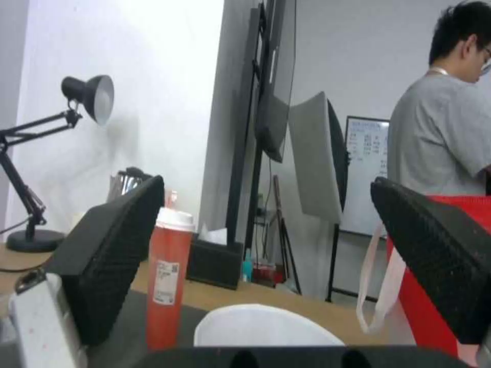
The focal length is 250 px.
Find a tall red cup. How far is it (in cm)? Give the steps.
Location: (174, 228)
Edges: (149, 277), (183, 282)
Apparent size = sqrt((183 - 149)**2 + (282 - 277)**2) = 34 px
Physical size ~ 6.0 cm
Depth = focal length * physical size / apparent size = 250 * 6.0 / 34 = 44.1 cm
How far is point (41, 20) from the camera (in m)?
1.05
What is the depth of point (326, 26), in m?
3.26
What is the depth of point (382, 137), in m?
2.76
